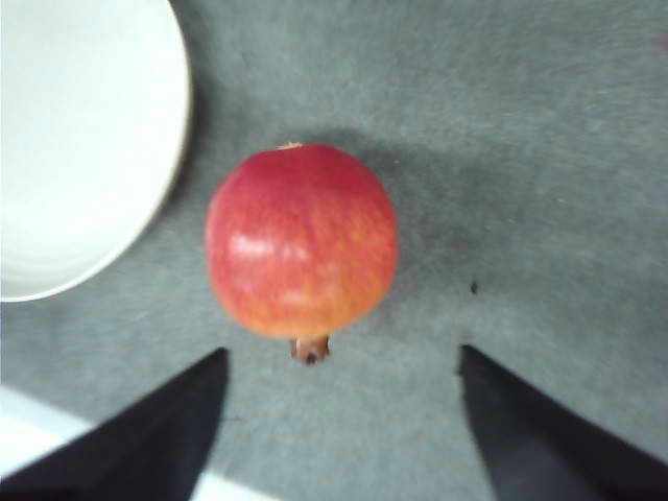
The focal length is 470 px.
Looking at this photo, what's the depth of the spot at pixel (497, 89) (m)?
0.22m.
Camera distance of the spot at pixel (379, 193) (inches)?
Close to 7in.
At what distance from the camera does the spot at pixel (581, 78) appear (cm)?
Depth: 21cm.
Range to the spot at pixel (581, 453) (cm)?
The depth is 8cm.
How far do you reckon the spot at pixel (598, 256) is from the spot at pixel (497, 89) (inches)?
I'd say 3in.
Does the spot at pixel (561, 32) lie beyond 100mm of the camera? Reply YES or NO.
YES.
